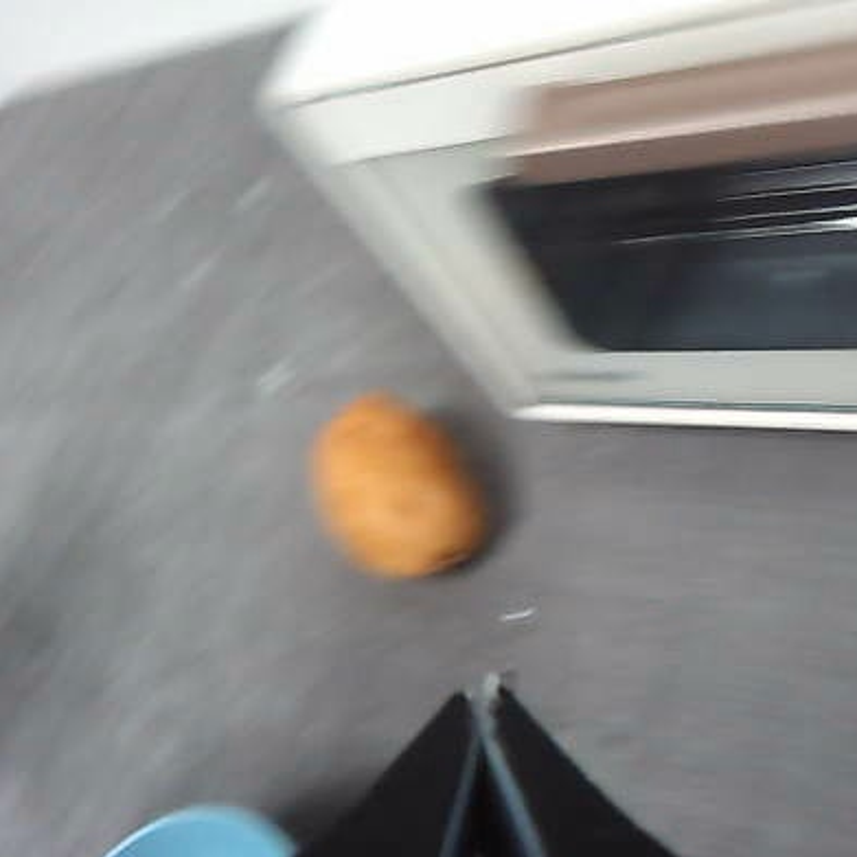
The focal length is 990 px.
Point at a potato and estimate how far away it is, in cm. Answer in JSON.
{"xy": [400, 489], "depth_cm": 40.2}
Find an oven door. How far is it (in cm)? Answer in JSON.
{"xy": [823, 242], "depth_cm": 28.7}
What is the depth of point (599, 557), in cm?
40.6
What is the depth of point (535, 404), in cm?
42.2
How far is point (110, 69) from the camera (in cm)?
84.6
